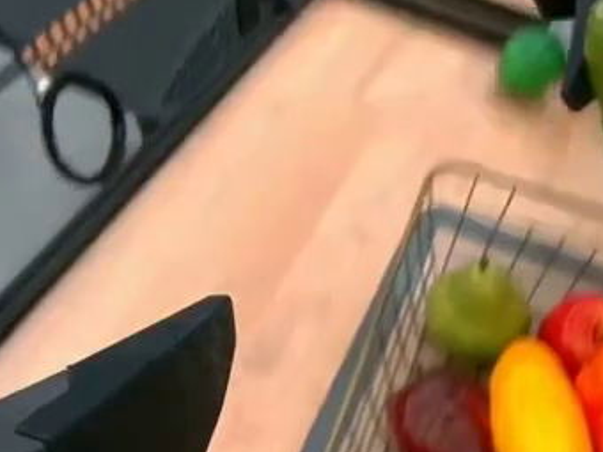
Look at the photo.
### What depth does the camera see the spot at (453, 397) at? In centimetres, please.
36 cm.

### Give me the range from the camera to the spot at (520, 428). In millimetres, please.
319 mm.

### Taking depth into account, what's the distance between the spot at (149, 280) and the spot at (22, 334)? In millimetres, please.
98 mm.

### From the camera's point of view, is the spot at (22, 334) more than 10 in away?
Yes.

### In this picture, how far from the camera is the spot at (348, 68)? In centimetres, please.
64 cm.

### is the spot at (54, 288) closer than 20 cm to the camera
No.

